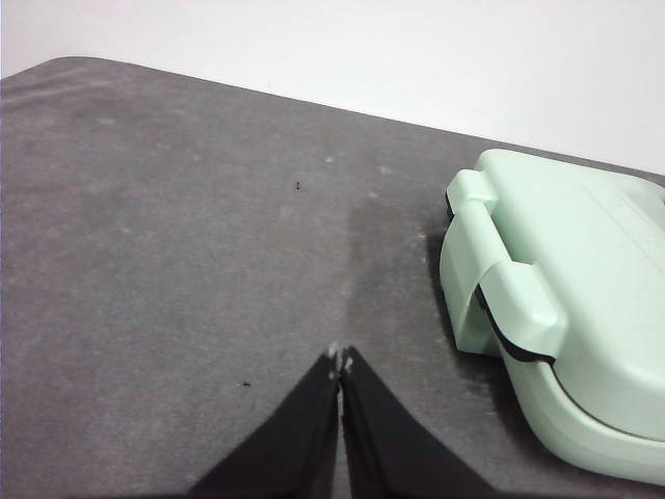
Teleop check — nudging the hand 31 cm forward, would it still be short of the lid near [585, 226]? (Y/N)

N

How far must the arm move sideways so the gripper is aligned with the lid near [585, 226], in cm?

Roughly 15 cm to the right for the lid near [585, 226].

